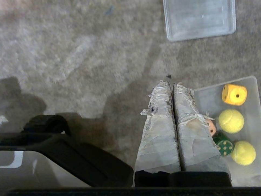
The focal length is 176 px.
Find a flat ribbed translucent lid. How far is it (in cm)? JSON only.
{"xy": [199, 18], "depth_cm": 47.6}
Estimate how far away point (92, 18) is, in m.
0.49
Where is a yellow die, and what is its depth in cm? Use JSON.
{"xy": [234, 94], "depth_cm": 45.1}
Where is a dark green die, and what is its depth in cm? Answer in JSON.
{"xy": [224, 145], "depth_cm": 47.9}
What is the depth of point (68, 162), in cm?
32.0
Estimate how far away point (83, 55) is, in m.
0.51
